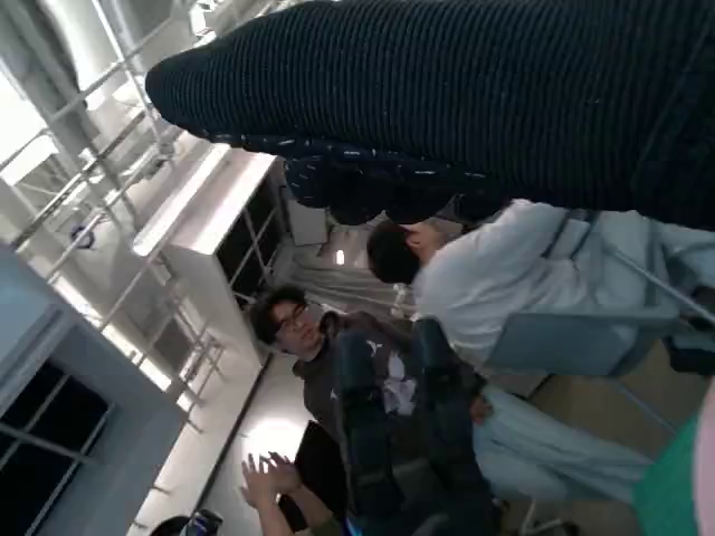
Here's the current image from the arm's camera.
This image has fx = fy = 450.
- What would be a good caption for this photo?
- A tilted wrist-camera view of people sitting in a room with metal racks and bright ceiling lights.
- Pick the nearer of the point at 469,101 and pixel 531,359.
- the point at 469,101
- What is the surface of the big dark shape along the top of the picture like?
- It is covered in fine parallel ridges, like ribbing.
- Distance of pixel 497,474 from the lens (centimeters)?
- It's 107.8 cm away.
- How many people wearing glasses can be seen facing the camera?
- Just one.
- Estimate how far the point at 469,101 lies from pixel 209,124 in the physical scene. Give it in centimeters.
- 4.3 cm
